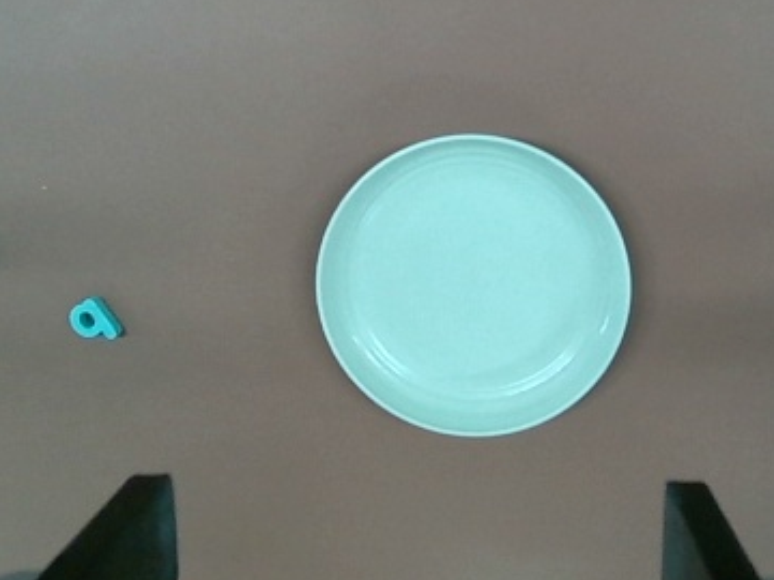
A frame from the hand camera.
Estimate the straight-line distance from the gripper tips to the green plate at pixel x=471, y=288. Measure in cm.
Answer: 38.0 centimeters
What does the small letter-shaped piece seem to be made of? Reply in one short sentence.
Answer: It seems to be made of plastic or foam.
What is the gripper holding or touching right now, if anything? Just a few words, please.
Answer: Nothing at all
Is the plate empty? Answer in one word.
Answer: Yes
